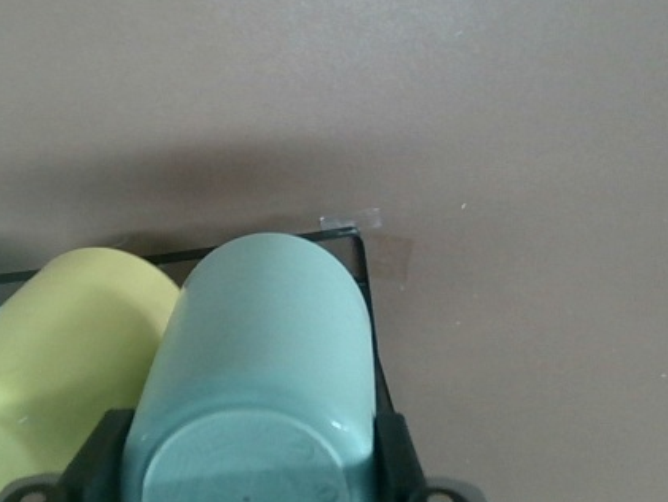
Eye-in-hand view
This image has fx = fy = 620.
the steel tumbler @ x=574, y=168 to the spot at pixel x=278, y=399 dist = Not found
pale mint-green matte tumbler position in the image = x=248, y=431
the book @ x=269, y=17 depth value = Not in frame
